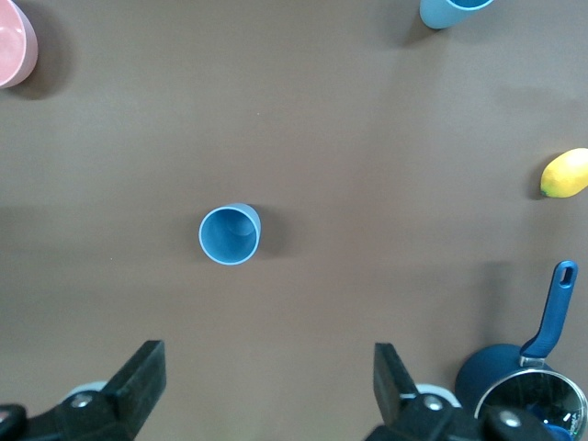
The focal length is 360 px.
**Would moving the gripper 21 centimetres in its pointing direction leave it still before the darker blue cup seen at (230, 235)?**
yes

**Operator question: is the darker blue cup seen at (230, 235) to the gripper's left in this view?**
yes

